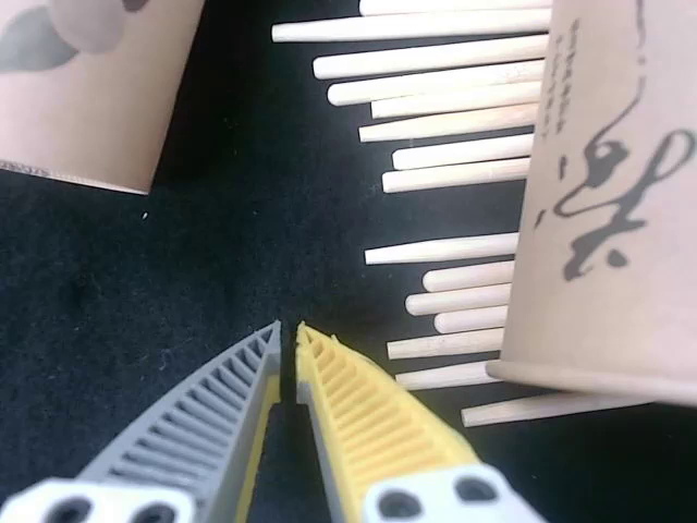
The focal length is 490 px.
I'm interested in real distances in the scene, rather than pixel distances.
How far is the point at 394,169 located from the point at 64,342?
104 mm

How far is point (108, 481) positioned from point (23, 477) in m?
0.083

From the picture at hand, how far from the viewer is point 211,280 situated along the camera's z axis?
13.8 centimetres

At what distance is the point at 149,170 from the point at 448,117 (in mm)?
81

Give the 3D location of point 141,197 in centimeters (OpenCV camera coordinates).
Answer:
(-5.5, -1.6, 14.1)

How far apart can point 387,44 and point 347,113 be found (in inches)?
0.87

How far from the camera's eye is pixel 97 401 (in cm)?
13.6

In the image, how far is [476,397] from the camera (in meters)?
0.131

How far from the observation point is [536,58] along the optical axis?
0.441 ft

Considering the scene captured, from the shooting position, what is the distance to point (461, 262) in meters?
0.133

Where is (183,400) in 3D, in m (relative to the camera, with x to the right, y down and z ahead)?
(-0.029, 0.028, 0.095)

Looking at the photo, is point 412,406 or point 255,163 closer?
point 412,406

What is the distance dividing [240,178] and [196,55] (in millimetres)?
38

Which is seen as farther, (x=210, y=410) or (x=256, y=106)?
(x=256, y=106)

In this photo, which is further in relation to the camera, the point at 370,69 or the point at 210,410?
the point at 370,69

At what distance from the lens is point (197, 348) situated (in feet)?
0.444

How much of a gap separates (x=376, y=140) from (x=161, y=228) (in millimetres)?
65

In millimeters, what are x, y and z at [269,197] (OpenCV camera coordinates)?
(-19, -16, 138)

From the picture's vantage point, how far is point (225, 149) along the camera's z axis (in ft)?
0.460

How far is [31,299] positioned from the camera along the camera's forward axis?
0.457ft

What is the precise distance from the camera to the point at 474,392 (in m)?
0.131
